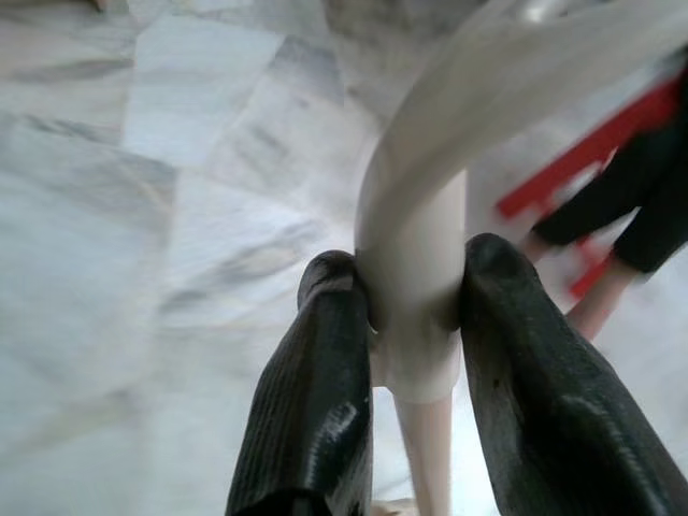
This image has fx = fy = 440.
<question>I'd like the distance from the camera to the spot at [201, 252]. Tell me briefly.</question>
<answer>Roughly 33.7 inches from the viewpoint.</answer>
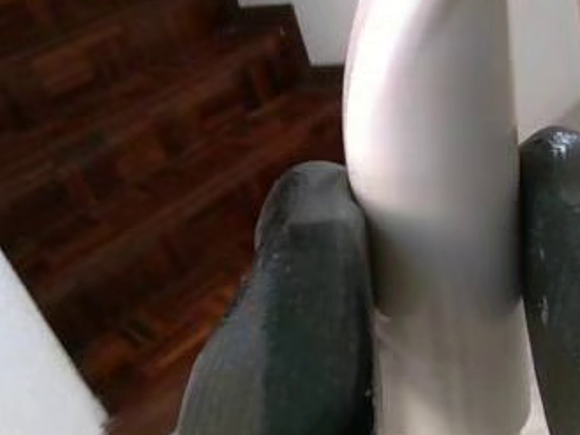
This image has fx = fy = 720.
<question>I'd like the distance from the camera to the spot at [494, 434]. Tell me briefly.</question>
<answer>Roughly 4.0 inches from the viewpoint.</answer>
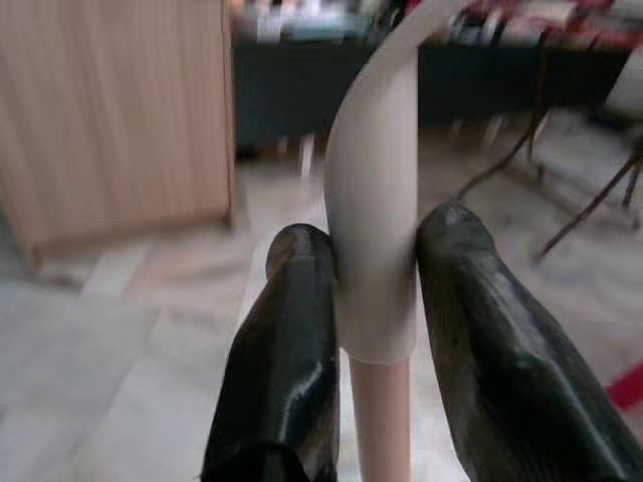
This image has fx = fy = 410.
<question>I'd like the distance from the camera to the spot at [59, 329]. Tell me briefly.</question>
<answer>Roughly 36.2 inches from the viewpoint.</answer>
